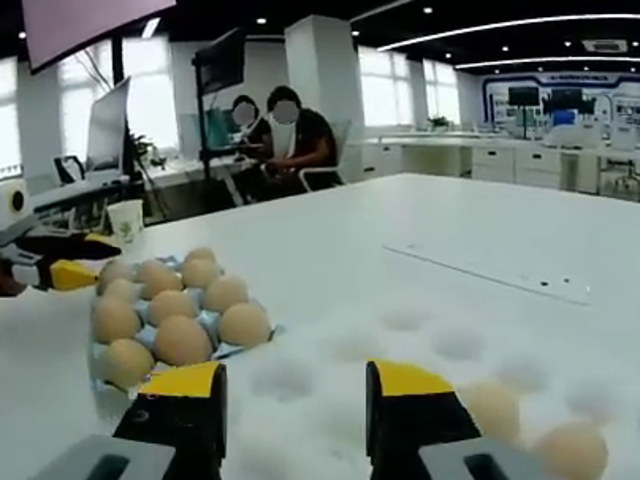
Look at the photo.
The white dimpled tray near (417, 331) is how far from the egg tray near (106, 374)? I need it in m. Answer: About 0.222 meters.
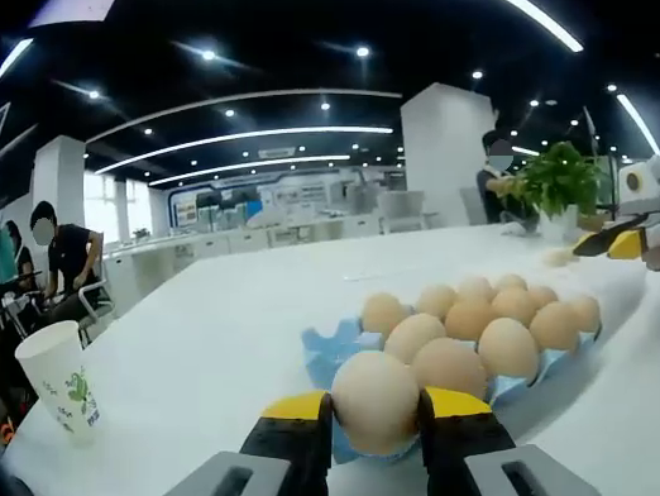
The white table near (207, 339) is how far from the blue egg tray near (326, 353)? I need it in m. Answer: About 0.190 meters.
